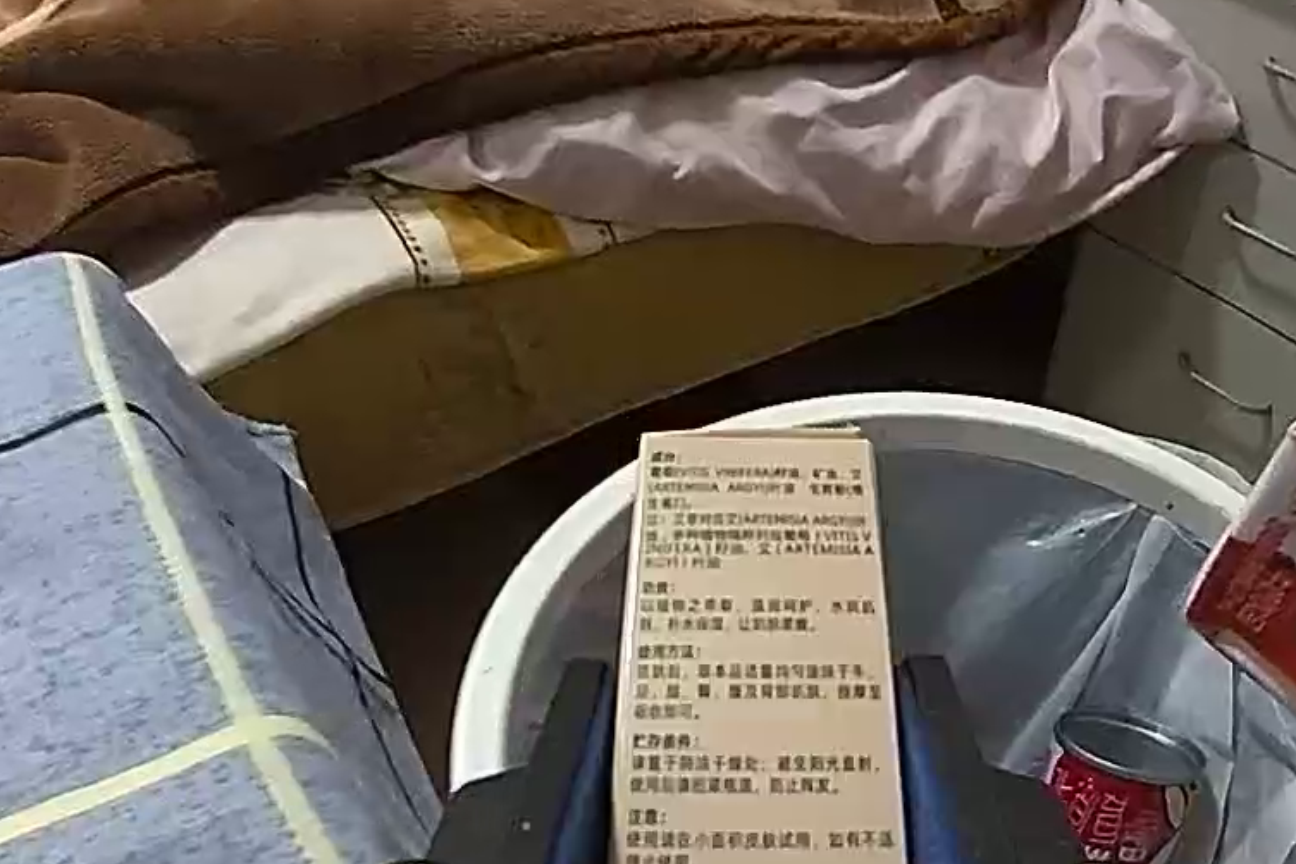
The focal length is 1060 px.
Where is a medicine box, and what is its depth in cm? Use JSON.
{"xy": [759, 716], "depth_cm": 10.5}
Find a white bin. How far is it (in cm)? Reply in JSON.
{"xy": [524, 592], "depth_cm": 25.9}
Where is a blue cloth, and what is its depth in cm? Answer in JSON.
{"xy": [42, 610], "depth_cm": 24.4}
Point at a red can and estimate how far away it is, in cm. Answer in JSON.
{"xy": [1116, 790], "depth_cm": 28.3}
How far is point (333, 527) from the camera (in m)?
0.659
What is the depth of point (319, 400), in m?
0.608
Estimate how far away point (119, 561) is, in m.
0.261
